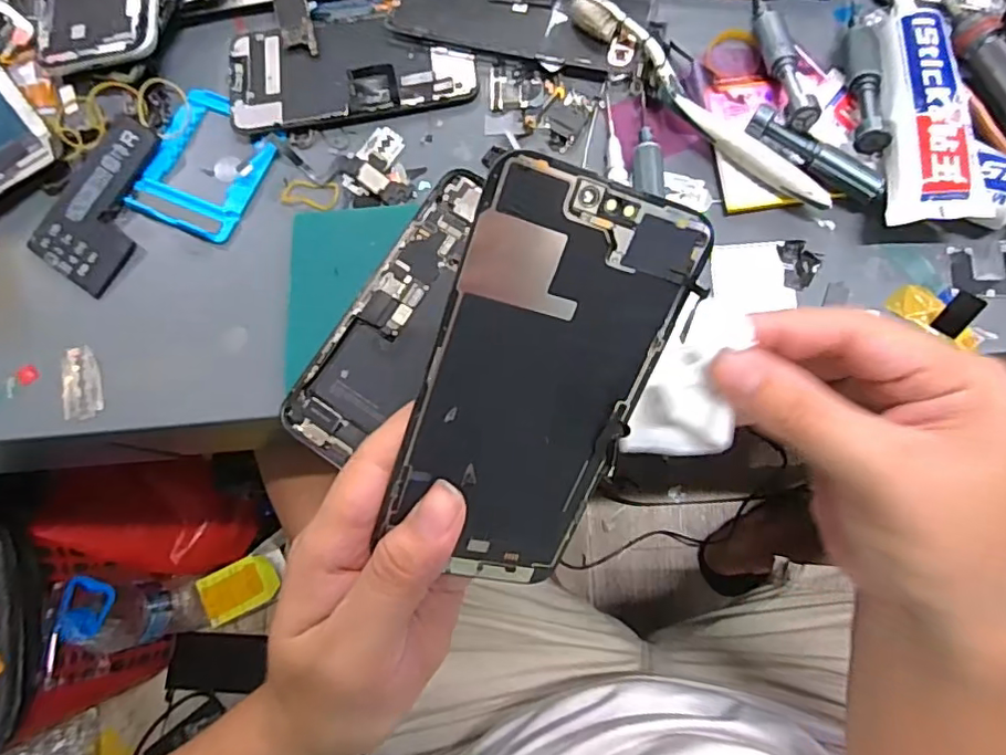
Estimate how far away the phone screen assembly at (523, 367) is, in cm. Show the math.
Edges: (612, 182), (479, 576)
Real span: about 14.3 cm
Span in the image = sqrt((612 - 479)^2 + (576 - 182)^2) = 416 px
Focal length: about 620 px
Distance = focal length * real span / span in the image = 620 * 14.3 / 416 = 21.3 cm
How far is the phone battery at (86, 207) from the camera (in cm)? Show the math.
Edges: (153, 131), (61, 274)
Real span: about 9.8 cm
Span in the image = sqrt((153 - 61)^2 + (274 - 131)^2) = 170 px
Distance = focal length * real span / span in the image = 620 * 9.8 / 170 = 35.7 cm
